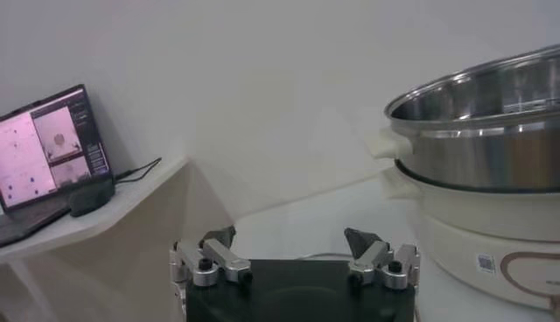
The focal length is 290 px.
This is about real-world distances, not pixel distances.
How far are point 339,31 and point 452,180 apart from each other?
456 mm

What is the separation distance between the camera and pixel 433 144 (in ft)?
0.971

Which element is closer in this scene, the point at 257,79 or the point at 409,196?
the point at 409,196

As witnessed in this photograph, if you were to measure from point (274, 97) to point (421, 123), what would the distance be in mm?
438

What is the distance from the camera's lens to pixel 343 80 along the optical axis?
2.167 feet

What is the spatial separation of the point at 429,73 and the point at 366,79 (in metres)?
0.137

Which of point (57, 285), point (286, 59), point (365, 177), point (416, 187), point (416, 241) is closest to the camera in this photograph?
point (416, 187)

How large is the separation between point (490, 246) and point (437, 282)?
10.6 cm

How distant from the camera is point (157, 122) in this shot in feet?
2.419

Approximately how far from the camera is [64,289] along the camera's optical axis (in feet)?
3.022

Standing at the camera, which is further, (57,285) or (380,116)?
(57,285)

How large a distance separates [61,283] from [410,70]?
1190 mm

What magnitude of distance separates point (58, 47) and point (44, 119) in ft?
0.608

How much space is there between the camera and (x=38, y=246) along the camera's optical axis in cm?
44.7

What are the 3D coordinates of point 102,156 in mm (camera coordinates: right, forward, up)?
(-451, 721, 15)

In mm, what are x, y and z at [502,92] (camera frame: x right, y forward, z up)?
(335, 431, 106)

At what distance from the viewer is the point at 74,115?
71.8 cm

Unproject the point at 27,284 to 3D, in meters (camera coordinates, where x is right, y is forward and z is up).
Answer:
(-0.826, 0.929, -0.398)

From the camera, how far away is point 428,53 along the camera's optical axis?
62.3cm

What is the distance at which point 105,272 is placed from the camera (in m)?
0.885

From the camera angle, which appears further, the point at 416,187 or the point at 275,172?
the point at 275,172

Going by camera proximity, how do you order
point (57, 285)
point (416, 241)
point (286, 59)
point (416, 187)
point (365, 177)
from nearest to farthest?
point (416, 187)
point (416, 241)
point (286, 59)
point (365, 177)
point (57, 285)

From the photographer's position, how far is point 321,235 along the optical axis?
0.574 meters
